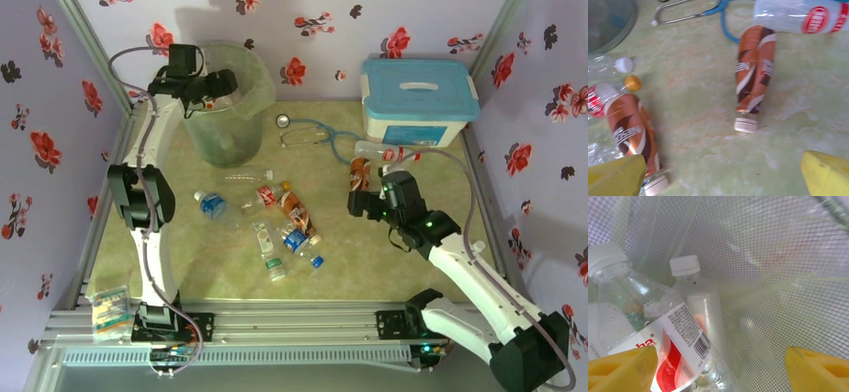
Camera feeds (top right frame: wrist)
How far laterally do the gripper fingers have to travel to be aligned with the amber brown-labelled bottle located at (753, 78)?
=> It's 4.7 cm to the right.
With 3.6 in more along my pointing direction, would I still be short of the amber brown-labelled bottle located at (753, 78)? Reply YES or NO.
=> YES
